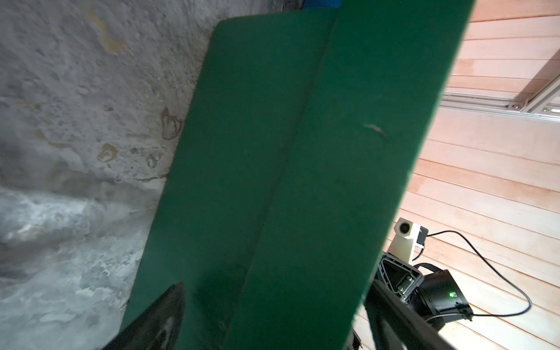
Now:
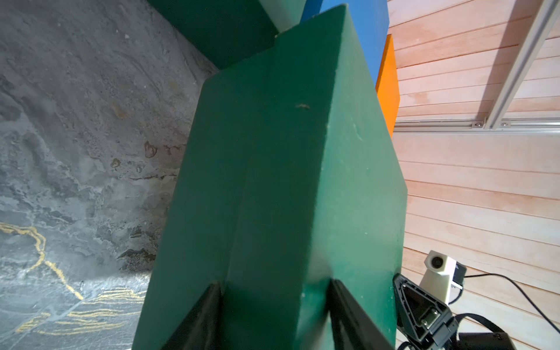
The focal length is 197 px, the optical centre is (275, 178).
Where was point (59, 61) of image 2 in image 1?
out of view
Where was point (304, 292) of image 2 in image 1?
moved
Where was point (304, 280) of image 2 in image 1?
moved
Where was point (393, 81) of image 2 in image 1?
hidden
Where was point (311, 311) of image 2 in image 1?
moved
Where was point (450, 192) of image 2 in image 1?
[467, 176]
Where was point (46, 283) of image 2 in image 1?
out of view
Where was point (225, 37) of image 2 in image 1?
out of view
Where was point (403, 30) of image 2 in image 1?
out of view
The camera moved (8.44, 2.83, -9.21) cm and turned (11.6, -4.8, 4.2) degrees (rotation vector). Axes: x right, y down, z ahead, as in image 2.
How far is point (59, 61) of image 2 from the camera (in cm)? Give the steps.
In image 1: out of view, so can't triangulate
Depth ≈ 15.7 cm
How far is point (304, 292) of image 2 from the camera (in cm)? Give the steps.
In image 1: it moved, so can't triangulate
Depth ≈ 7.3 cm
